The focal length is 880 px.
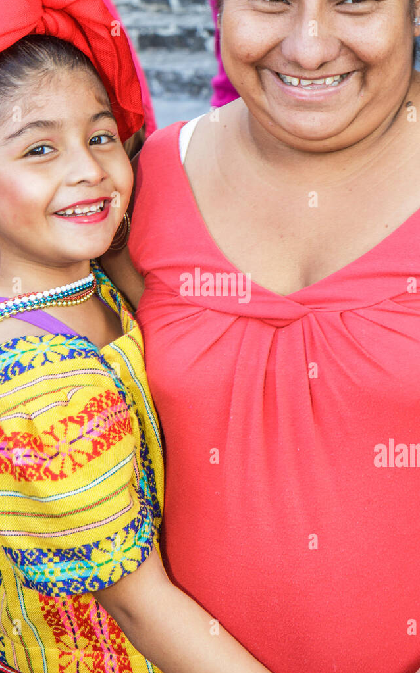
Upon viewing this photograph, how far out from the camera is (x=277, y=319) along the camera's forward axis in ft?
5.37

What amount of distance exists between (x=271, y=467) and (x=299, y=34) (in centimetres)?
77

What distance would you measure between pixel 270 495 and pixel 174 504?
0.24 meters

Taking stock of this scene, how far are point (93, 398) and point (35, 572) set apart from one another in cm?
31

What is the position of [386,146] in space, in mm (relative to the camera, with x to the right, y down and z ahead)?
(337, -364, 1682)

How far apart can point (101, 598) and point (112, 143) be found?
892 millimetres

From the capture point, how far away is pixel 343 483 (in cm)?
157

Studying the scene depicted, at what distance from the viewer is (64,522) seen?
148 cm

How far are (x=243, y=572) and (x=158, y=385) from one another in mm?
384

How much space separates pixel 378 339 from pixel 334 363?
0.30ft

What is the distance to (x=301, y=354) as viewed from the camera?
5.24 feet

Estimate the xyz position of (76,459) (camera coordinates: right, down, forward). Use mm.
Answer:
(-220, 203, 1467)

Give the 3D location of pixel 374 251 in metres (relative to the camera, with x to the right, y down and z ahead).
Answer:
(0.30, -0.15, 1.58)

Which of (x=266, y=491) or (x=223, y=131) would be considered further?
(x=223, y=131)

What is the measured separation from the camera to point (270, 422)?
162 cm

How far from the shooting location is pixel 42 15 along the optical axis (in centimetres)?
165

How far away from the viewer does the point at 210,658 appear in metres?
1.62

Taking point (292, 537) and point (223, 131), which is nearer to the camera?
point (292, 537)

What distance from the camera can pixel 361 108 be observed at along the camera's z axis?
161 centimetres

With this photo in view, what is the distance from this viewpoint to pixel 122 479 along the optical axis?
1521 mm
